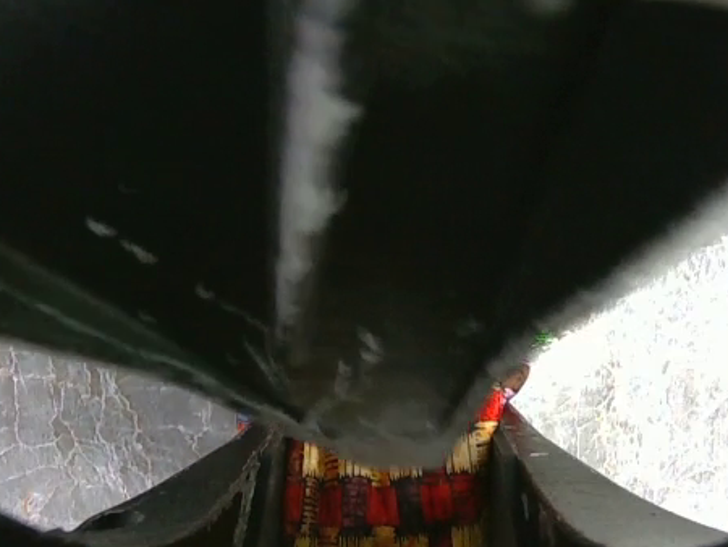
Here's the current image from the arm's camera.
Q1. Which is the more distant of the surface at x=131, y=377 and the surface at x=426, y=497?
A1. The more distant is the surface at x=131, y=377.

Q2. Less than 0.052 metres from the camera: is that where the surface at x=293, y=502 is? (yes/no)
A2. no

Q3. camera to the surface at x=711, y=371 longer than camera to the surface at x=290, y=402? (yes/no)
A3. yes

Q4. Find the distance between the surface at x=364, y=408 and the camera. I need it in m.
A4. About 0.073 metres from the camera.

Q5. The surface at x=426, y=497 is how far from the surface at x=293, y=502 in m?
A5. Somewhere around 0.022 metres.

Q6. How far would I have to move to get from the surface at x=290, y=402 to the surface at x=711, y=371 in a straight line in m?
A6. Straight line: 0.138 metres.

